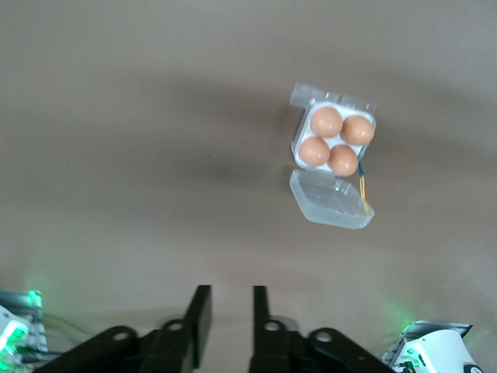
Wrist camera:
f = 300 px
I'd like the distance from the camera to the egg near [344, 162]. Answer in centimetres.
approx. 43.3 centimetres
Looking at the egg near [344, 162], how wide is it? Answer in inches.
approx. 1.9 inches
